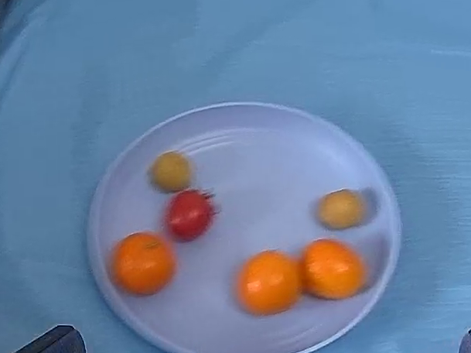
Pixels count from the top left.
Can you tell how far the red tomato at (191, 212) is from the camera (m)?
Around 0.362 m.
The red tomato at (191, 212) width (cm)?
Looks like 3.2 cm.
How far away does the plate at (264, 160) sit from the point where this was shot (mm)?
408 mm from the camera.
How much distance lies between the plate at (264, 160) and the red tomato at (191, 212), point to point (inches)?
It comes to 2.9 in.
